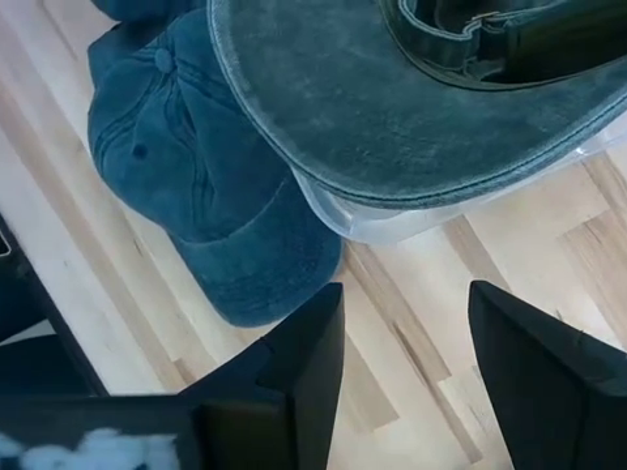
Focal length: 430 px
Laterally, the brim at column 261, row 269 lies away from the gripper tips by 99 mm left.
Measured against the claw, the hat at column 188, row 163 lies left.
The camera sees the hat at column 188, row 163 at a depth of 292 mm.
